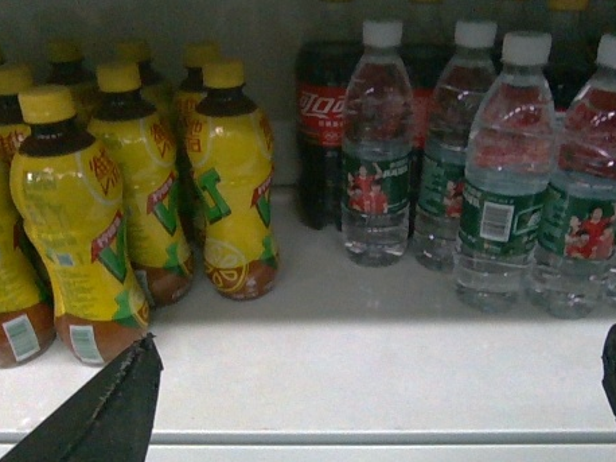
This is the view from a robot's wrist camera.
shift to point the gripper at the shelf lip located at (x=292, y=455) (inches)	1.3 left and 9.3 down
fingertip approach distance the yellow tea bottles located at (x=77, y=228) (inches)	8.8
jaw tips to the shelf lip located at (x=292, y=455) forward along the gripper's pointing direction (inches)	6.2
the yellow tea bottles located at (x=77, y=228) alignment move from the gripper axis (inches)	6.6 left and 3.8 down
